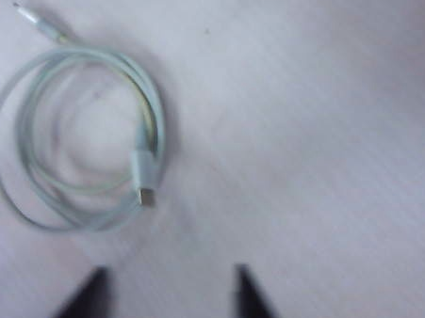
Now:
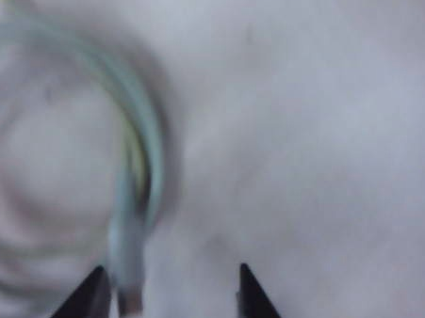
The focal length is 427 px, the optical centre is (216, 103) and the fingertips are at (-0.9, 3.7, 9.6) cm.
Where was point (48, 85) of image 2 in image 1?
[95, 89]
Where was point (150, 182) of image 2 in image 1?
[157, 131]
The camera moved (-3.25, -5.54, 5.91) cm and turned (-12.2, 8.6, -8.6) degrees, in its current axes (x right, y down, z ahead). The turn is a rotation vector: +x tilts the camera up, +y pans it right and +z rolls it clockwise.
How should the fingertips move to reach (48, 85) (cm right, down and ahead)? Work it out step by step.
Match in image 1: (95, 89)
Lens distortion: small
Without the rotation = (95, 89) rotated by (12.2, -8.6, 8.6) degrees = (27, -33)
Disparity in y = -33 − 85 = -118 px
Pixels from centre = -33 − 103 = -136 px
Depth = (focal length × move down − pixels from centre × move ahead) / disparity = (427 × (-5.54) − (-136) × 5.91) / (-118) = (-2365.58 − (-803.76)) / (-118) = -1561.82 / (-118) = 13.2 cm
Right of the camera = (x − centre x) × depth / focal length = (48 − 216) × 13.2 / 427 = -5.2 cm
Down from the camera = (y − centre y) × depth / focal length = (85 − 103) × 13.2 / 427 = -0.6 cm
Offset = (right, down, depth) − fingertips = (-5.2, -0.6, 13.2) − (-0.9, 3.7, 9.6) = (-4.3, -4.3, 3.6) cm
Between the fingers? no
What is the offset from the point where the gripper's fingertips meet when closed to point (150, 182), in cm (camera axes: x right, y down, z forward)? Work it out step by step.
Match in image 1: (157, 131)
Lens distortion: small
Without the rotation = (157, 131) rotated by (12.2, -8.6, 8.6) degrees = (92, 25)
Disparity in y = 25 − 182 = -157 px
Pixels from centre = 25 − 103 = -78 px
Depth = (focal length × move down − pixels from centre × move ahead) / disparity = (427 × (-5.54) − (-78) × 5.91) / (-157) = (-2365.58 − (-460.98)) / (-157) = -1904.6 / (-157) = 12.1 cm
Right of the camera = (x − centre x) × depth / focal length = (150 − 216) × 12.1 / 427 = -1.9 cm
Down from the camera = (y − centre y) × depth / focal length = (182 − 103) × 12.1 / 427 = 2.2 cm
Offset = (right, down, depth) − fingertips = (-1.9, 2.2, 12.1) − (-0.9, 3.7, 9.6) = (-1.0, -1.5, 2.5) cm
Between the fingers? no
